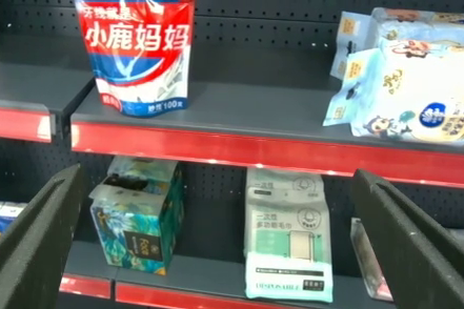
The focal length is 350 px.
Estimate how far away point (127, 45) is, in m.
0.42
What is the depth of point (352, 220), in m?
0.81
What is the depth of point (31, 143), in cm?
81.6
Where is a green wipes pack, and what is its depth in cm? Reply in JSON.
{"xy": [286, 246], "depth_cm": 68.9}
